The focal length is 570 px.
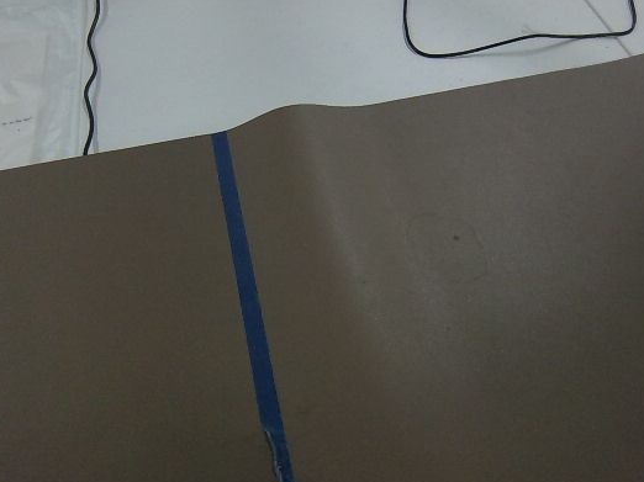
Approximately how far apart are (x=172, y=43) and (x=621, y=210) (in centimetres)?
46.0

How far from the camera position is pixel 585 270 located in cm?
31.2

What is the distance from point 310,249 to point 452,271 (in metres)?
0.079

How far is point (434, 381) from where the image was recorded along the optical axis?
27.9 cm

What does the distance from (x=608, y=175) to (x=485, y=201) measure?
80 millimetres

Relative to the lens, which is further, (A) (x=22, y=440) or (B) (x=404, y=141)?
(B) (x=404, y=141)

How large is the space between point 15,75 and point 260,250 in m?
0.401

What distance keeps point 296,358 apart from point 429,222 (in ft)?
0.368

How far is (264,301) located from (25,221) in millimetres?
155

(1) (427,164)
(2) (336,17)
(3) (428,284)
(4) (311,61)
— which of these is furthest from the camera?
(2) (336,17)

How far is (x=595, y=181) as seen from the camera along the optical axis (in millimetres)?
347

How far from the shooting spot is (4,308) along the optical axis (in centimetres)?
30.7

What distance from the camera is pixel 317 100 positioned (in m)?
0.546

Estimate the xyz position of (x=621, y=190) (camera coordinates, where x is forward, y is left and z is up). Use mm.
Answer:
(343, -179, 30)

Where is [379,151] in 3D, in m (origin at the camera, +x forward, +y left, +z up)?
(0.365, -0.036, 0.057)

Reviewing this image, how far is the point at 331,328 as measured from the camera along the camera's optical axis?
0.970 feet

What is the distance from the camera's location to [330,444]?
26.2cm

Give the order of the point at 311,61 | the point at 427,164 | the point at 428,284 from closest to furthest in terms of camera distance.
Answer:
the point at 428,284
the point at 427,164
the point at 311,61

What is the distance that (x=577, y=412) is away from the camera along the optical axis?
268 mm

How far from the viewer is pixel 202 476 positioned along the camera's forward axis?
0.256 m

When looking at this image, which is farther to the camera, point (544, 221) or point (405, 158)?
point (405, 158)

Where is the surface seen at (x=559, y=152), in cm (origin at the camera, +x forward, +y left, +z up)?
(36.1, -14.9, 5.6)
